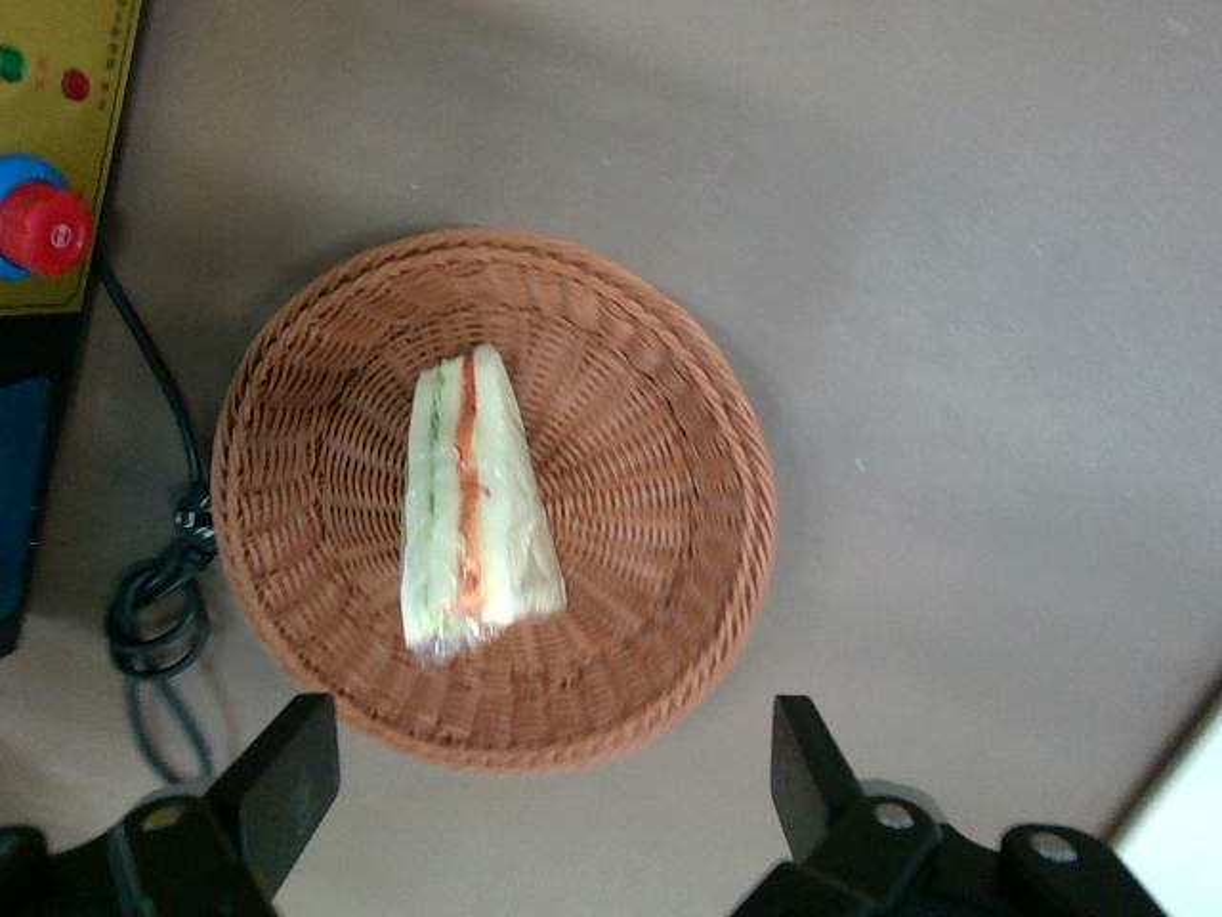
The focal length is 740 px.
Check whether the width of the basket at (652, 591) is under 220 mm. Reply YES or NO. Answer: NO
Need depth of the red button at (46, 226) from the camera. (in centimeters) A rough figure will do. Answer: I'd estimate 33 cm.
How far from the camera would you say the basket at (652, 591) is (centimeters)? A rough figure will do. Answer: 42 cm, roughly.
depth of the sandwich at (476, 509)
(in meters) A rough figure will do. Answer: The sandwich at (476, 509) sits about 0.33 m away.
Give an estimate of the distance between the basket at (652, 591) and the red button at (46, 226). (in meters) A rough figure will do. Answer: About 0.34 m, straight-line.
